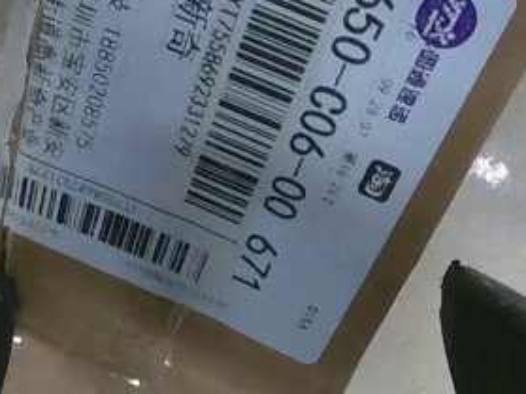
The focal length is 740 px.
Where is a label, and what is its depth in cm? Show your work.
Position in the image: (259, 65)
Endpoints: (41, 15), (418, 179)
Size in pixels = √((418 − 41)² + (179 − 15)²) = 411 px
Real size ≈ 6.4 cm
Depth = focal length × real size / size in pixels = 740 × 6.4 / 411 = 11.5 cm
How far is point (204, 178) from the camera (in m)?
0.122
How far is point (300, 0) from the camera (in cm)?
10.6
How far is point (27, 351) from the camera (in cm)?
14.7
